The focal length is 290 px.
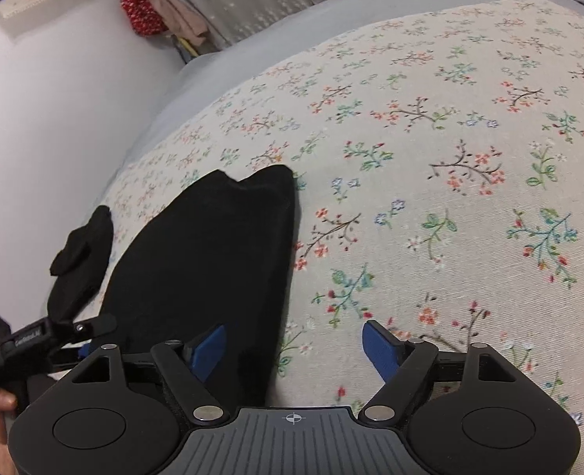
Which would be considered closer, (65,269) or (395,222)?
(395,222)

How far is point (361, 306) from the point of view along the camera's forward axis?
0.158 meters

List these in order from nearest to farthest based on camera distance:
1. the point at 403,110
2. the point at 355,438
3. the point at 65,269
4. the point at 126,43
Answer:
the point at 355,438 < the point at 403,110 < the point at 65,269 < the point at 126,43

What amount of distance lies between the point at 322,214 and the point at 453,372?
15.2 centimetres

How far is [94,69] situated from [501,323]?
237.3cm

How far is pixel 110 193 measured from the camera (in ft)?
2.414

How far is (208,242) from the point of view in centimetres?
24.4

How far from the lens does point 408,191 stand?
184 millimetres

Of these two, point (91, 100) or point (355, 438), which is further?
point (91, 100)

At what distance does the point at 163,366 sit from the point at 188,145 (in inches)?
20.12

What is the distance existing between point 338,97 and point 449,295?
0.840 feet

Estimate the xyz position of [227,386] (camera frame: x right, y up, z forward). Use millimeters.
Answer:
(-39, -88, 155)

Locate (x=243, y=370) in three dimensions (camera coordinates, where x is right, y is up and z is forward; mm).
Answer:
(-29, -79, 161)

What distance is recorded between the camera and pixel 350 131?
0.836 feet

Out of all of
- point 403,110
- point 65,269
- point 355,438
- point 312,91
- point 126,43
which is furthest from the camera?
point 126,43

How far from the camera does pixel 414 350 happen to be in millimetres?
84

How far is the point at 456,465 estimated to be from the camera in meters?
0.034

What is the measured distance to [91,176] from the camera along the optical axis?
144.6 centimetres

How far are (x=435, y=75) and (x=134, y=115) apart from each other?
213.6 centimetres

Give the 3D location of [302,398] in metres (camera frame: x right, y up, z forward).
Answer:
(0.006, -0.088, 0.144)

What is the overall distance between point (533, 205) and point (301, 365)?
17.0 cm

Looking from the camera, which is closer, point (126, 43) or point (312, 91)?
point (312, 91)

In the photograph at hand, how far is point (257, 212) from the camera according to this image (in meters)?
0.235
